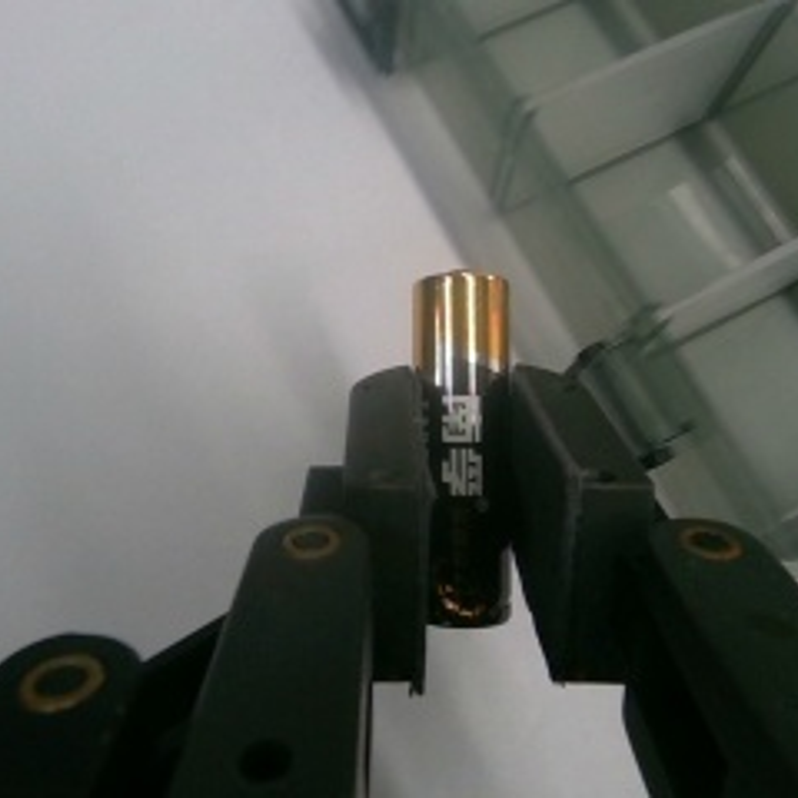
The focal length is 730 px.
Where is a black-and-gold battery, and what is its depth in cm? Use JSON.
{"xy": [460, 297], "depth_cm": 9.0}
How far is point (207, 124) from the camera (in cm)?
18.6
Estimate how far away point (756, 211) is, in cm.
17.9
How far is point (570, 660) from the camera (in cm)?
7.3
